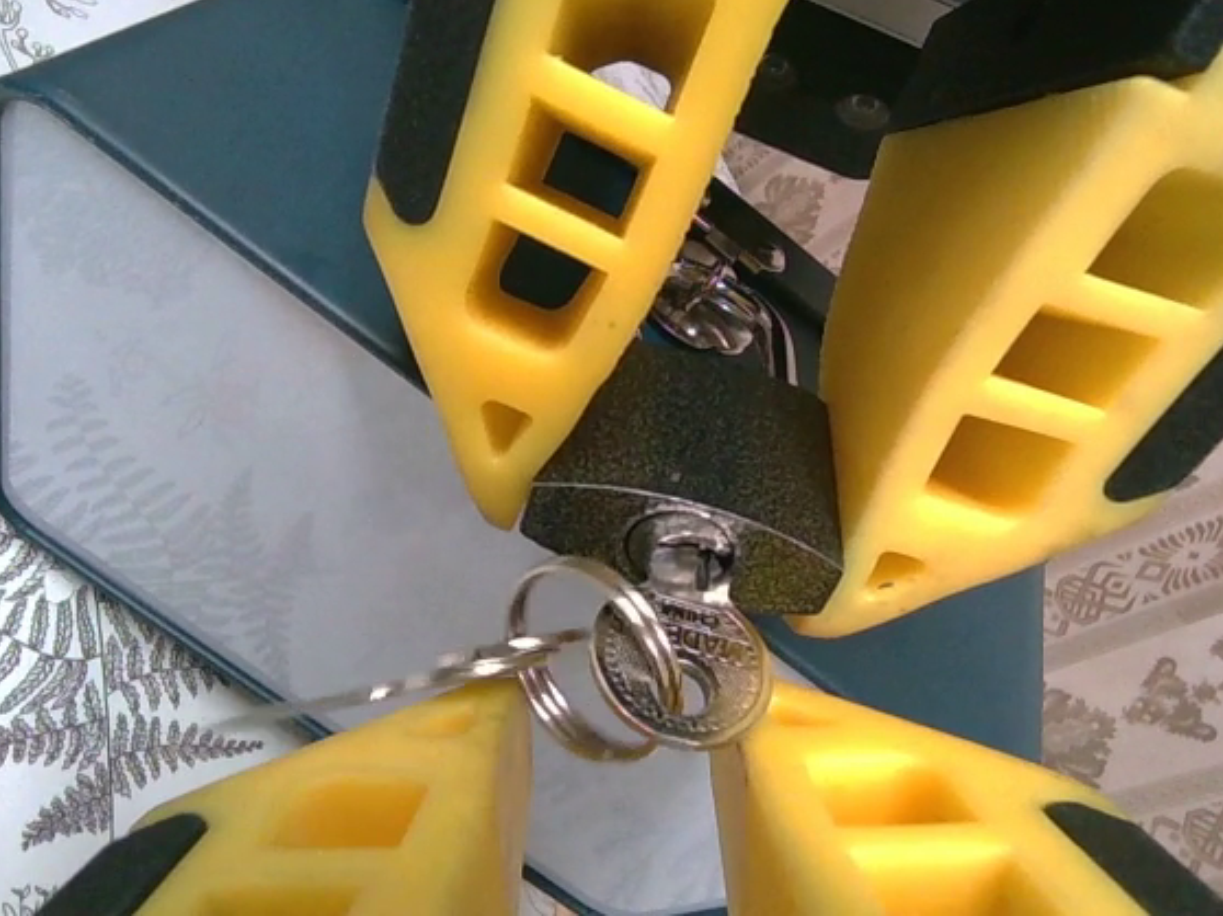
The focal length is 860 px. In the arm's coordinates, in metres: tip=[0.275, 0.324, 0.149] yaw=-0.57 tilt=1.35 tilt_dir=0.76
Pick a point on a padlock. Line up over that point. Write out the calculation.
Padlock: at (671, 452)
Going straight down, the gripper lands at: (622, 715)
Gap right in the picture: about -0.015 m, ignoring height (the point only appears right of the landing spot because of the viewpoint)
Gap up in the picture: about 0.014 m
Picture right, in the arm's axes = (cos(yaw), sin(yaw)) = (cos(-0.57), sin(-0.57)) = (0.842, -0.540)
Picture up, in the arm's axes = (-sin(yaw), cos(yaw)) = (0.540, 0.842)
Move = gap right * picture right + gap up * picture up = -0.015 * (0.842, -0.540) + 0.014 * (0.540, 0.842) = (-0.005, 0.020) m
New position = tip + move = (0.275, 0.324) + (-0.005, 0.020) = (0.270, 0.344) m
Distance to move = sqrt((-0.005)^2 + 0.020^2) = 0.021 m
Lined up to begin with (within 0.02 m)? 0.021 >= 0.02, so no
